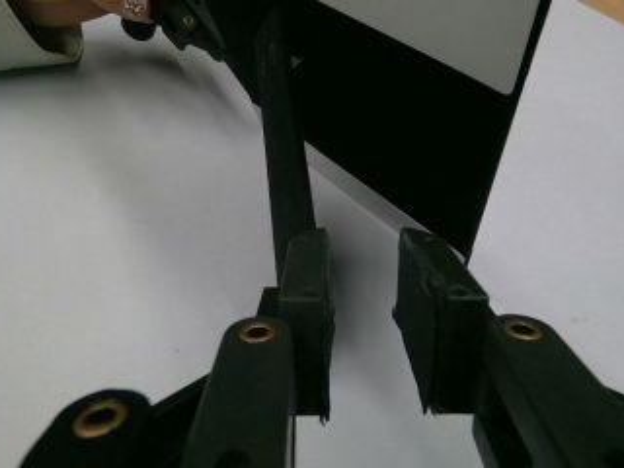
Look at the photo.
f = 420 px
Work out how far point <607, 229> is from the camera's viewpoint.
22.9 centimeters
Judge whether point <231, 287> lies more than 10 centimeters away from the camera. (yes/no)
Yes
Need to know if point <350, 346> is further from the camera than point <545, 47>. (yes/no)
No
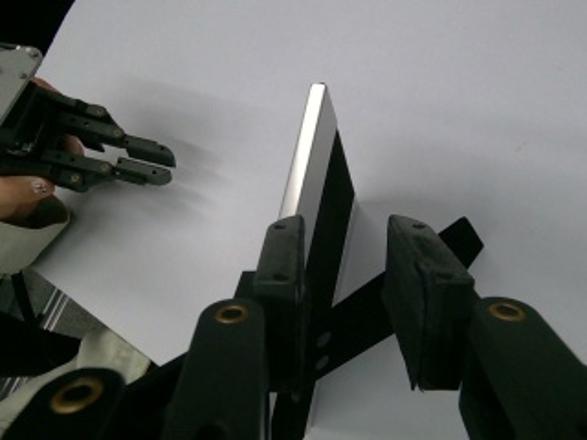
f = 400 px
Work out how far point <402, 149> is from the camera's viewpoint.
28.9 centimeters
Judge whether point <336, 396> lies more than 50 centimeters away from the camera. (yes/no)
No
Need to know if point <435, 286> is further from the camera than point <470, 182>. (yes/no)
No
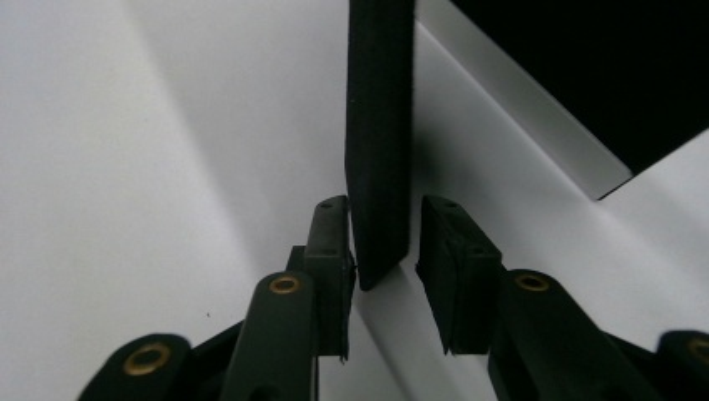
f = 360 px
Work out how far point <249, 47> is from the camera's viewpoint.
16.0 centimeters
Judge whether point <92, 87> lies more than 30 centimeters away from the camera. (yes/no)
No
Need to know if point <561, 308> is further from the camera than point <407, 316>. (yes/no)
No
